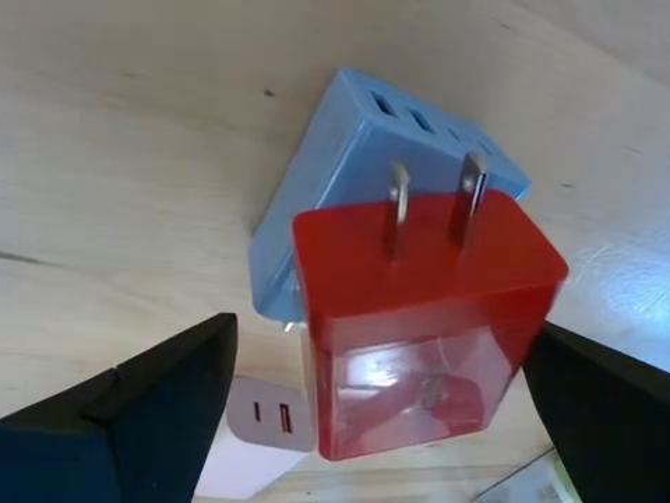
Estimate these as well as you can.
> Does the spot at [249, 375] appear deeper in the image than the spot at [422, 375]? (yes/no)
Yes.
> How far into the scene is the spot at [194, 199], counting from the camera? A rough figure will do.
Depth: 116 mm.
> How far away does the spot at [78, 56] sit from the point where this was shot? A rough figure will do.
88 mm, roughly.
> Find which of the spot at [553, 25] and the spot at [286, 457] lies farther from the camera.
The spot at [286, 457] lies farther out.
